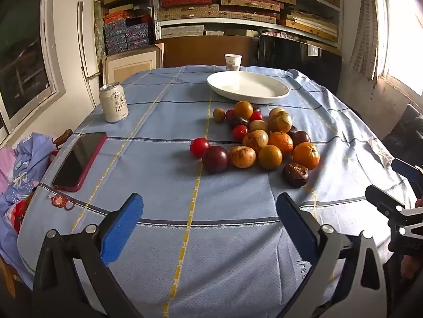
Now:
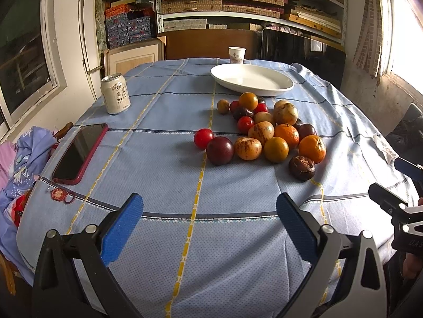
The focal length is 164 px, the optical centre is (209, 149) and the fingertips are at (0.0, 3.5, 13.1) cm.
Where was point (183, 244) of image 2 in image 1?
[180, 249]
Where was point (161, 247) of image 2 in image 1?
[158, 252]
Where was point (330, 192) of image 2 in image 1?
[323, 198]
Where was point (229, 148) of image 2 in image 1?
[223, 156]
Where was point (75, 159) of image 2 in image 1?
[75, 166]
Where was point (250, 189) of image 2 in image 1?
[243, 196]
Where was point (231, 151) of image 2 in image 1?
[226, 159]
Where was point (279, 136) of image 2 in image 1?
[272, 144]
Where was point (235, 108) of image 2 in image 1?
[231, 117]
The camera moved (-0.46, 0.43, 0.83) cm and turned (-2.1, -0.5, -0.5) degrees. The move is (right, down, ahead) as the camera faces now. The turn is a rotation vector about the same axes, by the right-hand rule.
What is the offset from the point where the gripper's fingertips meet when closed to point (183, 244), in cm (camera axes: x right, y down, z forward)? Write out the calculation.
Match in image 1: (180, 249)
Lens distortion: too large to triangulate
Estimated depth ~ 13.9 cm
Right of the camera ~ -2.5 cm
Down from the camera ~ 9.3 cm
From the fingertips = (right, down, depth) - fingertips = (-2.5, 9.3, 13.9) - (0.0, 3.5, 13.1) = (-2.5, 5.8, 0.8) cm
Between the fingers? no
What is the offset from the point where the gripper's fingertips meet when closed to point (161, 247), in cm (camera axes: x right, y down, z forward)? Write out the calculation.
Match in image 1: (158, 252)
Lens distortion: too large to triangulate
Estimated depth ~ 13.6 cm
Right of the camera ~ -4.8 cm
Down from the camera ~ 9.8 cm
From the fingertips = (right, down, depth) - fingertips = (-4.8, 9.8, 13.6) - (0.0, 3.5, 13.1) = (-4.8, 6.3, 0.5) cm
Between the fingers? no
